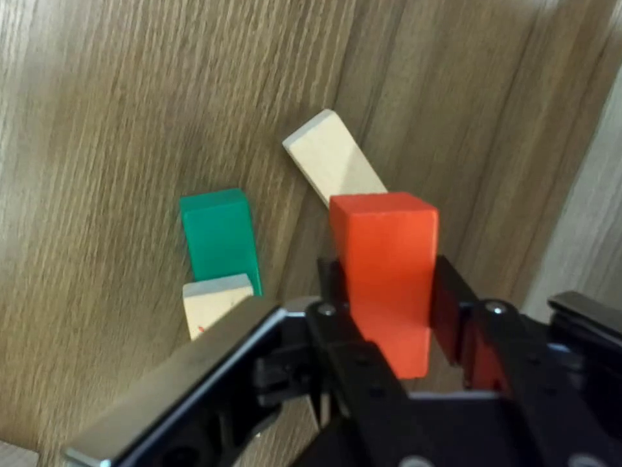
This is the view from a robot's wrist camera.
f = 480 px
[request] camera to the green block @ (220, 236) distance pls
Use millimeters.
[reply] Close to 207 millimeters.
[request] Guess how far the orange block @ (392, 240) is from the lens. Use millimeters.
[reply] Its depth is about 154 millimeters.
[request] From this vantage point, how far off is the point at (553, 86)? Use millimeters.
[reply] Estimated at 266 millimeters.
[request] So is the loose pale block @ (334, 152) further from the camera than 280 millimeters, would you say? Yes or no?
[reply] no
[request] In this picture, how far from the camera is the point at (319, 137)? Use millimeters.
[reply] Roughly 223 millimeters.
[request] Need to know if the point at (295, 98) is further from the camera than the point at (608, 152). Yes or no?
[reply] no
